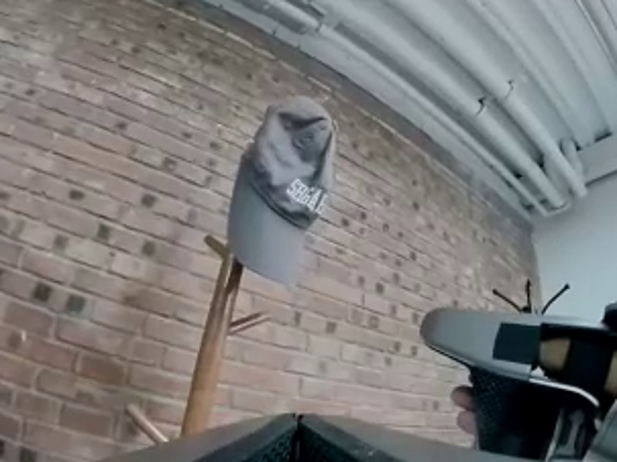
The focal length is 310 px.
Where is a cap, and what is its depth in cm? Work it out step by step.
Location: (284, 178)
Opposite edges: (239, 169), (325, 202)
Span in the image = √((325 - 239)² + (202 - 169)²) = 92 px
Physical span ≈ 11.4 cm
Depth = focal length · physical span / span in the image = 310 · 11.4 / 92 = 38.4 cm
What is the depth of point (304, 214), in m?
0.379
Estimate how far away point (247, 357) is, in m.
0.754
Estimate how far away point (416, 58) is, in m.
1.087
